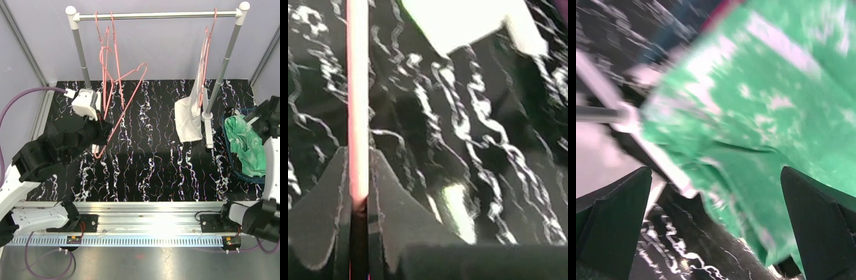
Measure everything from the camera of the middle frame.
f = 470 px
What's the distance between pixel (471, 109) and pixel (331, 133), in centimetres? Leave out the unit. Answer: 18.5
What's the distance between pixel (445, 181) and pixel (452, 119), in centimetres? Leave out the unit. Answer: 7.9
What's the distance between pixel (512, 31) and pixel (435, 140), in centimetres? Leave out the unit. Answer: 20.4
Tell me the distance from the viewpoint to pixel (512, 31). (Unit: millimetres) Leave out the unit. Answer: 663
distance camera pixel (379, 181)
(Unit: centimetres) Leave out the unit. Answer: 11.3
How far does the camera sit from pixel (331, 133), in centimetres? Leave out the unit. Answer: 53.3
